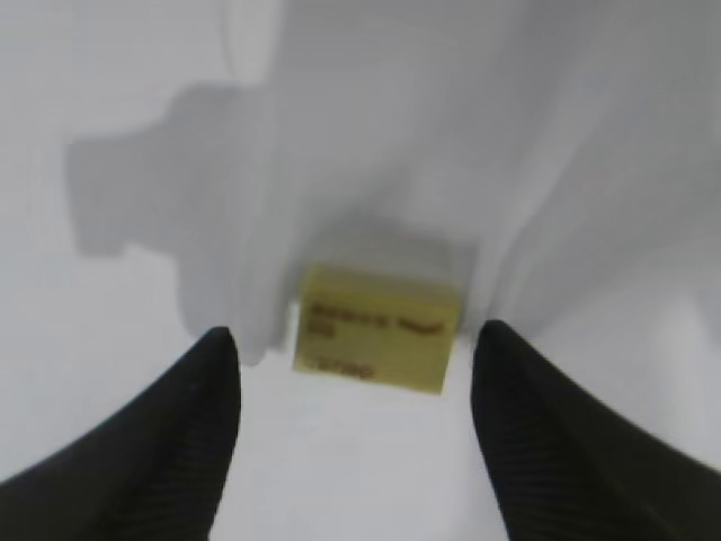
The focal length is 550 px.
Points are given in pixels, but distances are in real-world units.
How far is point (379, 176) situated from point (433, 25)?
3.0 cm

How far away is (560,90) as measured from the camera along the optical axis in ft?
0.342

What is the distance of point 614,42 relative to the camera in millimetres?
101

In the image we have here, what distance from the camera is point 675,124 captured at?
0.345 ft

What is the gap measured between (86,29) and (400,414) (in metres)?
0.104

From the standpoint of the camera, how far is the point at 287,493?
5.50 inches

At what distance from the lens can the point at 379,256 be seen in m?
0.117

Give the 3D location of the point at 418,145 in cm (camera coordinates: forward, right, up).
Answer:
(10.9, 1.1, 2.0)

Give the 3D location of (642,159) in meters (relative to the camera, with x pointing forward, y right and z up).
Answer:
(0.108, 0.054, 0.017)

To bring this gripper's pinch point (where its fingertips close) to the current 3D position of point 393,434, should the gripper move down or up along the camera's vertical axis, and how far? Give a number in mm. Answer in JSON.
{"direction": "down", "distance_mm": 19}

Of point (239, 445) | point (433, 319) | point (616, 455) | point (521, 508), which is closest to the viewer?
point (616, 455)

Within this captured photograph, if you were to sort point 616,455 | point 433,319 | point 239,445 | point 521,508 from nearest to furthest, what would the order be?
1. point 616,455
2. point 521,508
3. point 433,319
4. point 239,445

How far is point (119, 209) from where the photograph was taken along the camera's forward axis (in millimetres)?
117

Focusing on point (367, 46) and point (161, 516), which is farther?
point (367, 46)

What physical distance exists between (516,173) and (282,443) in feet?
0.274

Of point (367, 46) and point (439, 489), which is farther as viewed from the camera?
point (439, 489)

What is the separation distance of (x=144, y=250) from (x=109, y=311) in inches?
0.70

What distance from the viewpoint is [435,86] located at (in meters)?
0.105

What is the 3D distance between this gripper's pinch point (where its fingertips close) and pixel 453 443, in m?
0.032

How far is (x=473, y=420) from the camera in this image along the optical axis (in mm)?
129

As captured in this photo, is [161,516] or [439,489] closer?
[161,516]

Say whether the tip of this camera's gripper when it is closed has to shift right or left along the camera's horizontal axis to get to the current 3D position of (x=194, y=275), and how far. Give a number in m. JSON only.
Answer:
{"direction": "left", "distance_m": 0.036}

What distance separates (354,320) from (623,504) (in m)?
0.063

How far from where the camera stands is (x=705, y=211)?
110 mm

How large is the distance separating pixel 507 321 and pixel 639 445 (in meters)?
0.048

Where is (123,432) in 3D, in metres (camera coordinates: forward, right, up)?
(0.079, -0.034, -0.026)

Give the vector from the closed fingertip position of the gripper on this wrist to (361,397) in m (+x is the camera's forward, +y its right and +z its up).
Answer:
(0.008, 0.001, -0.009)
